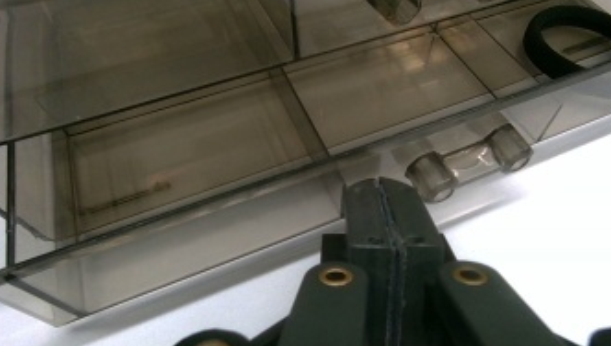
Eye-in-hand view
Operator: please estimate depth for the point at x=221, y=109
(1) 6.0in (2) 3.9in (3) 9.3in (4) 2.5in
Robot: 1
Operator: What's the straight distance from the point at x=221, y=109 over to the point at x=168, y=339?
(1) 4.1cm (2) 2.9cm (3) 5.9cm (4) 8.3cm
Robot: 4
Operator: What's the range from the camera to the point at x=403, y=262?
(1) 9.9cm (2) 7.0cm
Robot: 2
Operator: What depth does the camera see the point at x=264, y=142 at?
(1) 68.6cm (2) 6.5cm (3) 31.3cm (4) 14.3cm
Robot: 4
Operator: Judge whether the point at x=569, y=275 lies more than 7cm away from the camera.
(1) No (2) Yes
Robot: 2
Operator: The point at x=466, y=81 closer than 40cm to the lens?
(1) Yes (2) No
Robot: 1
